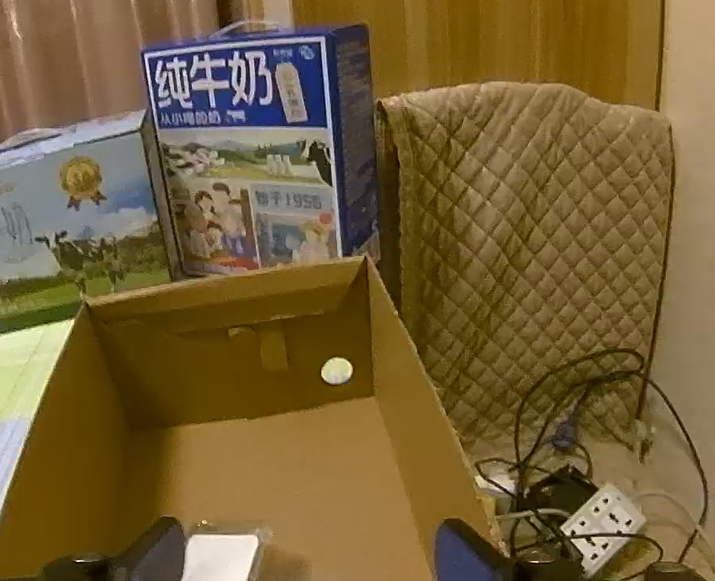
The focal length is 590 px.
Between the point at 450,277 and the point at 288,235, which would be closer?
the point at 288,235

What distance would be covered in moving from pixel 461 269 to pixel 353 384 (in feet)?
0.969

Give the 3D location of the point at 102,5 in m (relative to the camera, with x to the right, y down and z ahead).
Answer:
(-0.589, -0.717, 1.242)

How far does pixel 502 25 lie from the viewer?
0.664 m

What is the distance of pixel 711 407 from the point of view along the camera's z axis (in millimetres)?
704

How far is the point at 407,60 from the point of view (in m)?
0.666

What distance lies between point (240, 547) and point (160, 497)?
0.381 feet

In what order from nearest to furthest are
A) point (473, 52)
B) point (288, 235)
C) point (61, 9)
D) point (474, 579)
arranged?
point (474, 579), point (288, 235), point (473, 52), point (61, 9)

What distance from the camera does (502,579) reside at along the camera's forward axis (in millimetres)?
92

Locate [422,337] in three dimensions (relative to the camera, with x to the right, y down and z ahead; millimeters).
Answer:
(80, 57, 742)

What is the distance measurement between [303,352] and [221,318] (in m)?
0.068

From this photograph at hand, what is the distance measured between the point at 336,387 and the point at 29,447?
255mm

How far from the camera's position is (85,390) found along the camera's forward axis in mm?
365

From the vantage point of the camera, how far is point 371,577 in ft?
1.093

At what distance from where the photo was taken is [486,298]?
741 millimetres

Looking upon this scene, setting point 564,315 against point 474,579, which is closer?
point 474,579

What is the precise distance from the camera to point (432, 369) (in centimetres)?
76.0

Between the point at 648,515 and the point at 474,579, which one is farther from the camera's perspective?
the point at 648,515

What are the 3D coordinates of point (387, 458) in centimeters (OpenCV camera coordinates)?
(2.3, 12.1, 42.2)

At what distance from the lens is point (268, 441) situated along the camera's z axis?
0.443 m

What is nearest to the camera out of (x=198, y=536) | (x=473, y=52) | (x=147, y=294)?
(x=198, y=536)

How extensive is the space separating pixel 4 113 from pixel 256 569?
1465mm

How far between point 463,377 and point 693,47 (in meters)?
0.550
